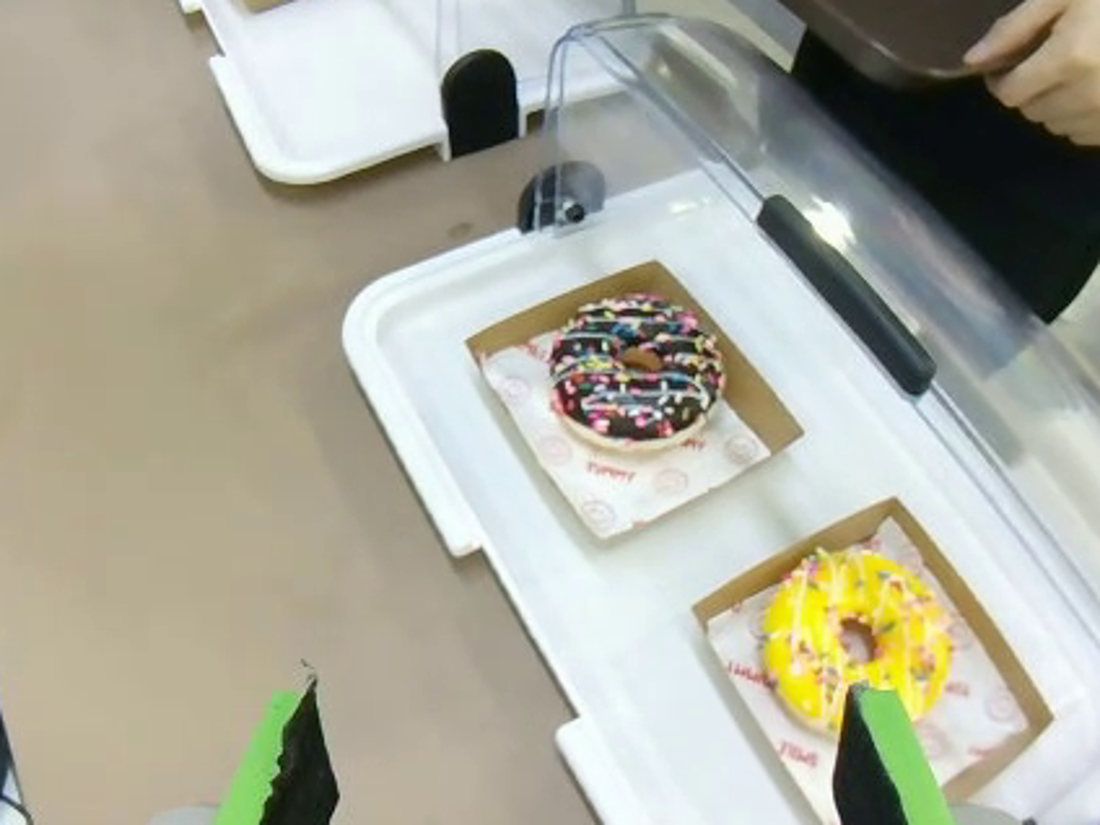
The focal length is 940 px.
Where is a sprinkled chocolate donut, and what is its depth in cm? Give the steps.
Position in the image: (634, 359)
Opposite edges: (551, 370), (722, 370)
Size in the image = 722 - 551 = 171 px
Actual size: about 9.1 cm
Distance = focal length * actual size / size in the image = 940 * 9.1 / 171 = 50.0 cm
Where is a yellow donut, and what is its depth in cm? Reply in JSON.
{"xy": [854, 587], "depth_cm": 43.0}
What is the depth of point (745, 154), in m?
0.373
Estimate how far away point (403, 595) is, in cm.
46.4
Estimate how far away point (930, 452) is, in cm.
51.1
